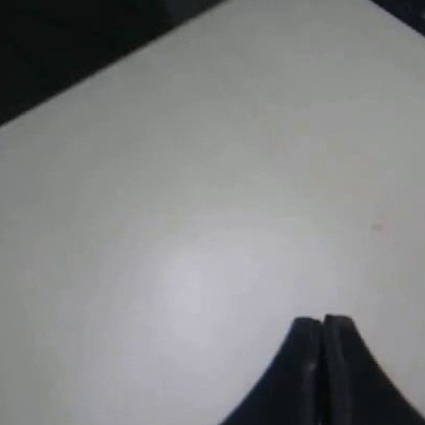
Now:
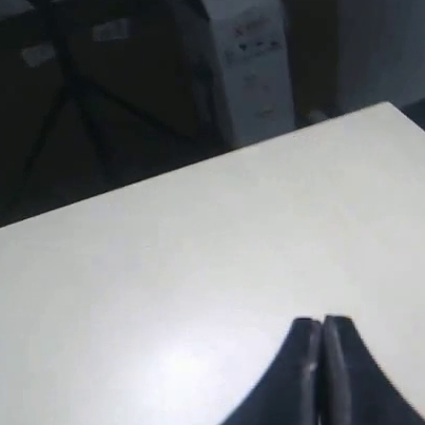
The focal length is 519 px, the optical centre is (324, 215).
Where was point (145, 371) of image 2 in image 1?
[52, 304]
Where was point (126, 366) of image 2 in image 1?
[32, 302]
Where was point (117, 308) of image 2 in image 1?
[21, 242]
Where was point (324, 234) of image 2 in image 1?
[240, 126]
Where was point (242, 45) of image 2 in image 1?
out of view
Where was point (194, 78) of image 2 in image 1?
out of view
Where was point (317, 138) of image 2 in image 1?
[232, 16]
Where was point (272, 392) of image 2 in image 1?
on the gripper
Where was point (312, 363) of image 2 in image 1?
on the gripper
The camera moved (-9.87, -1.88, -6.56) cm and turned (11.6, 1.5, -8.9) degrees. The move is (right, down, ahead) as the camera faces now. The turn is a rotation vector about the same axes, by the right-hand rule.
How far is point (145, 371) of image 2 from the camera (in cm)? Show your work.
In image 1: (52, 304)
Lens distortion: small
Without the rotation = (52, 304) rotated by (-11.6, -1.5, 8.9) degrees = (1, 371)
Shift in x = 1 - 145 = -144 px
Pixels from centre = 1 - 324 = -323 px
Depth = (focal length * move right - pixels from centre * move ahead) / shift = (519 * (-9.87) - (-323) * (-6.56)) / (-144) = (-5122.53 - 2118.88) / (-144) = -7241.41 / (-144) = 50.3 cm
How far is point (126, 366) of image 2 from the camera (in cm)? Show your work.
In image 1: (32, 302)
Lens distortion: small
Without the rotation = (32, 302) rotated by (-11.6, -1.5, 8.9) degrees = (-20, 366)
Shift in x = -20 - 126 = -146 px
Pixels from centre = -20 - 324 = -344 px
Depth = (focal length * move right - pixels from centre * move ahead) / shift = (519 * (-9.87) - (-344) * (-6.56)) / (-146) = (-5122.53 - 2256.64) / (-146) = -7379.17 / (-146) = 50.5 cm
